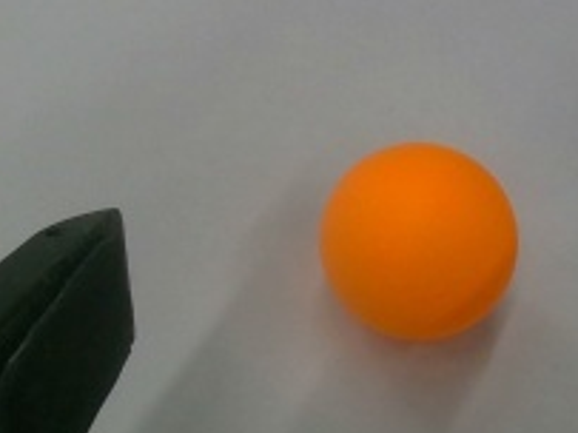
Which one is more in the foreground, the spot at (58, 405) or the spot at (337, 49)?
The spot at (58, 405).
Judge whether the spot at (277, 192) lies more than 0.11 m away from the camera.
Yes.
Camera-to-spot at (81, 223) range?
0.084 m.
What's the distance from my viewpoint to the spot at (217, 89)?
0.179 m.
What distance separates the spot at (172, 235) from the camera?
0.148 m.
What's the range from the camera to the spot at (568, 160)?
0.171 m.
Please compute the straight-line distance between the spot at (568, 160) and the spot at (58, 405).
0.149 m.
